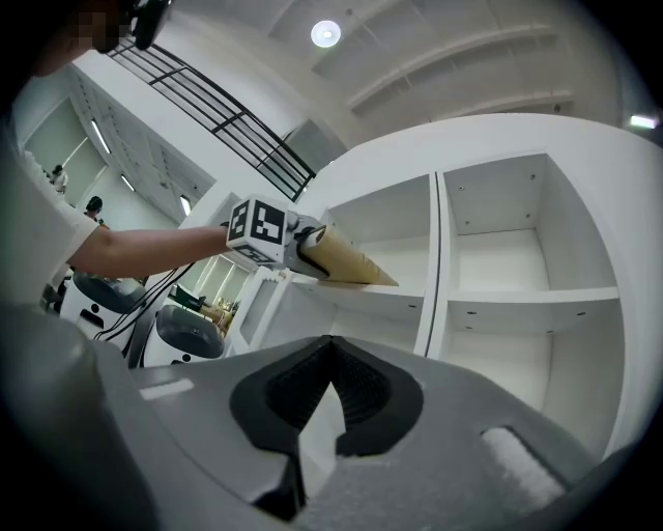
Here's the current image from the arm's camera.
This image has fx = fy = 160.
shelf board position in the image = [406, 298]
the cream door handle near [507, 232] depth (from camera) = Can't see any cream door handle.
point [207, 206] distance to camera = 1.34 m.
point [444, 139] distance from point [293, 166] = 2.13 m.
